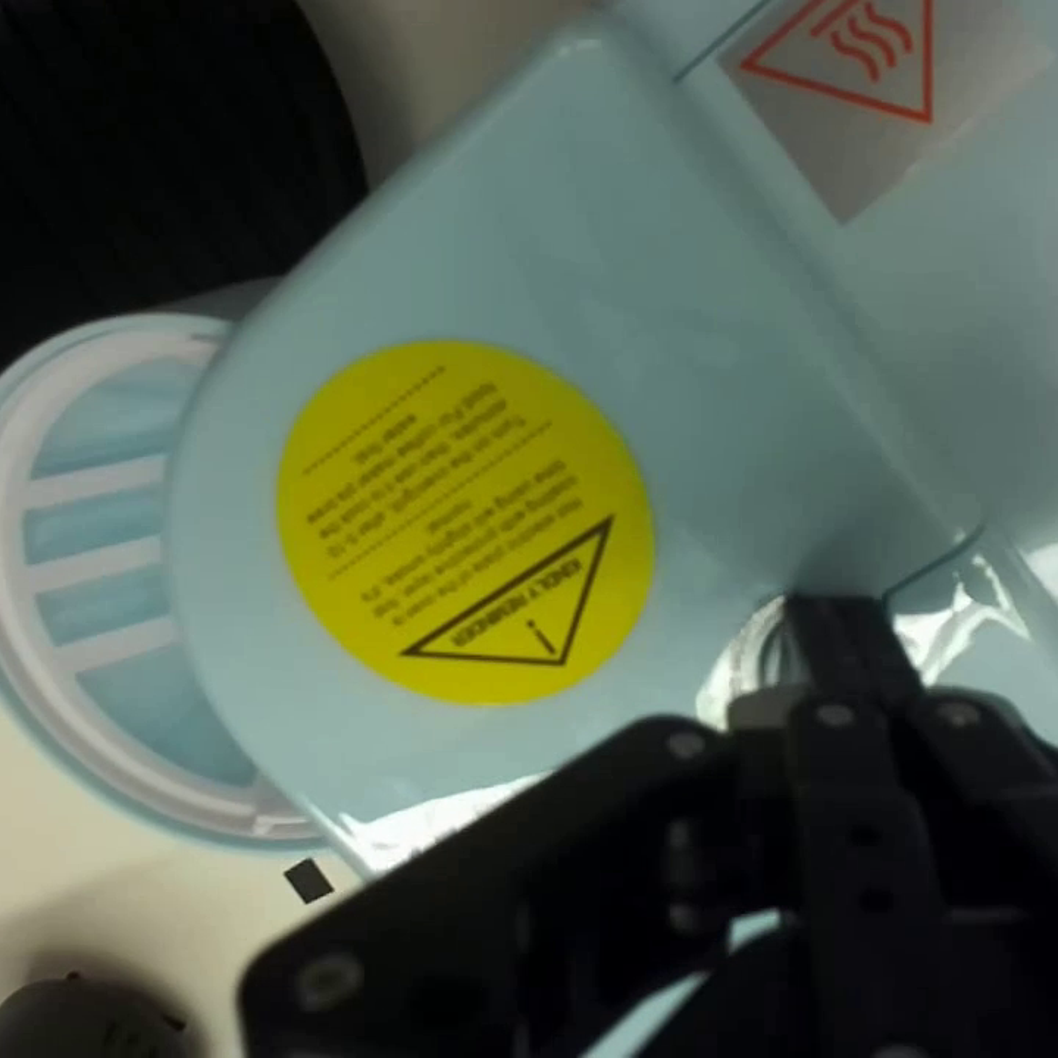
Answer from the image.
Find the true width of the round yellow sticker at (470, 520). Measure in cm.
6.4 cm
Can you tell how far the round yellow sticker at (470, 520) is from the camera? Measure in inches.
7.0 in
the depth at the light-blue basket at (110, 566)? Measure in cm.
23.5 cm
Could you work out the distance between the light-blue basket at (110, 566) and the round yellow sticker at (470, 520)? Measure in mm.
105 mm
